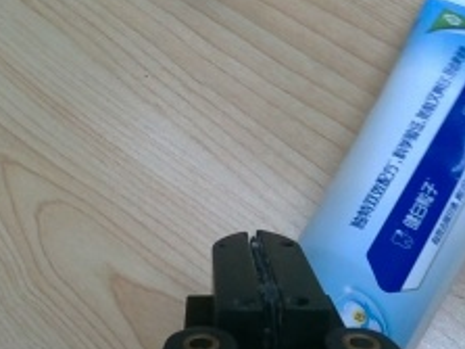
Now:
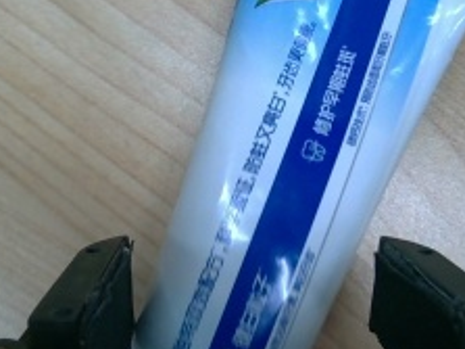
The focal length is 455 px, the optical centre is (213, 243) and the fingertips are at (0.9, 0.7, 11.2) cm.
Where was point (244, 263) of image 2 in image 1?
[414, 174]
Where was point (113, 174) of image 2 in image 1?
[286, 152]
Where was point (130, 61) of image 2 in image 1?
[309, 82]
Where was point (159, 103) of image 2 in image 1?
[326, 109]
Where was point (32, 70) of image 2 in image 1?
[233, 84]
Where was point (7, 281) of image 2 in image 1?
[187, 223]
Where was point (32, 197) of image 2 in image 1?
[219, 164]
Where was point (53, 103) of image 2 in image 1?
[245, 104]
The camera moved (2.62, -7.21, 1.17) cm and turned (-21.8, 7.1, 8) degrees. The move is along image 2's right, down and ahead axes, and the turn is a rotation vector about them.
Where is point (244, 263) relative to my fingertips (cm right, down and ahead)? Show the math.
Same point in image 1: (414, 174)
Lens distortion: small
Corrected for the turn = (414, 174) rotated by (21.8, -7.1, -8) degrees = (349, -44)
Disparity in y = -44 - 263 = -307 px
Pixels from centre = -44 - 243 = -287 px
Depth = (focal length × move down - pixels from centre × move ahead) / disparity = (455 × (-7.21) - (-287) × 1.17) / (-307) = (-3280.55 - (-335.79)) / (-307) = -2944.76 / (-307) = 9.6 cm
Right of the camera = (x - centre x) × depth / focal length = (244 - 213) × 9.6 / 455 = 0.7 cm
Down from the camera = (y - centre y) × depth / focal length = (263 - 243) × 9.6 / 455 = 0.4 cm
Offset = (right, down, depth) - fingertips = (0.7, 0.4, 9.6) - (0.9, 0.7, 11.2) = (-0.2, -0.3, -1.6) cm
Is that point where the fingertips would close? yes
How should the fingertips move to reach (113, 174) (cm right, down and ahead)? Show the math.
Same point in image 1: (286, 152)
Lens distortion: small
Corrected for the turn = (286, 152) rotated by (21.8, -7.1, -8) degrees = (207, -58)
Disparity in y = -58 - 174 = -232 px
Pixels from centre = -58 - 243 = -301 px
Depth = (focal length × move down - pixels from centre × move ahead) / disparity = (455 × (-7.21) - (-301) × 1.17) / (-232) = (-3280.55 - (-352.17)) / (-232) = -2928.38 / (-232) = 12.6 cm
Right of the camera = (x - centre x) × depth / focal length = (113 - 213) × 12.6 / 455 = -2.8 cm
Down from the camera = (y - centre y) × depth / focal length = (174 - 243) × 12.6 / 455 = -1.9 cm
Offset = (right, down, depth) - fingertips = (-2.8, -1.9, 12.6) - (0.9, 0.7, 11.2) = (-3.7, -2.6, 1.4) cm
Is that point where the fingertips would close? no
